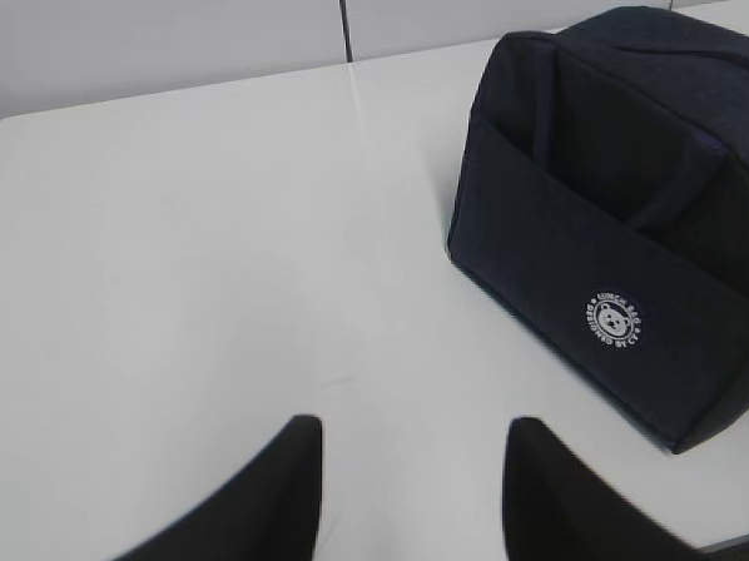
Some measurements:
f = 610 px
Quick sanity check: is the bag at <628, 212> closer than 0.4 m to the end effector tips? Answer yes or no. Yes.
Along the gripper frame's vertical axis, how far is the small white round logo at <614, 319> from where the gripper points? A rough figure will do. 7 cm down.
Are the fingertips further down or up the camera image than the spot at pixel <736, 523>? Up.
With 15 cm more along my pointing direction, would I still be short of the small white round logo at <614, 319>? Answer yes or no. Yes.
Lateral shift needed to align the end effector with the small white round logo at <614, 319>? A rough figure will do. 12 cm to the right.
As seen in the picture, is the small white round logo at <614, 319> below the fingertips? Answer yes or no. No.
